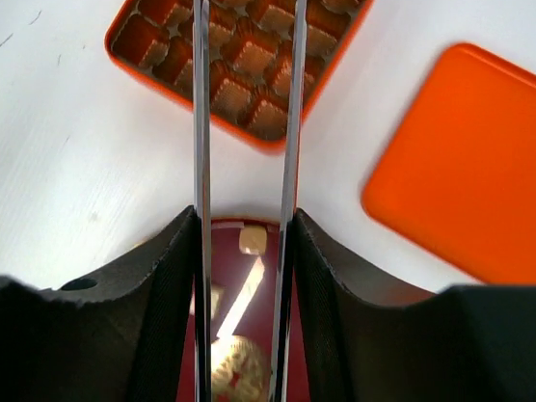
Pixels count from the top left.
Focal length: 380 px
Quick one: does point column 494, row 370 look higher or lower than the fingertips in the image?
lower
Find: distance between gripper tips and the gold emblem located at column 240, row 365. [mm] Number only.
253
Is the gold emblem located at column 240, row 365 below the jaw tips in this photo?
yes
